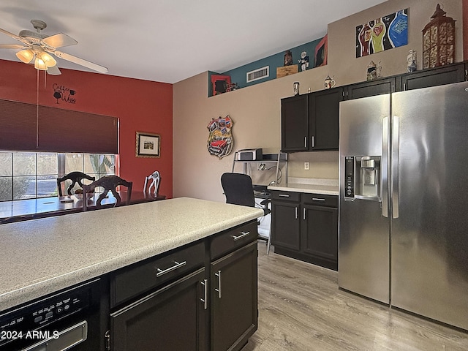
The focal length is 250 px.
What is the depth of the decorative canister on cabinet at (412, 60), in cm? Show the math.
Endpoints: (411, 49), (411, 72)
True size ≈ 22.4 cm
Size in pixels = 72 - 49 = 23 px
Distance = focal length · true size / size in pixels = 250 · 22.4 / 23 = 243.5 cm
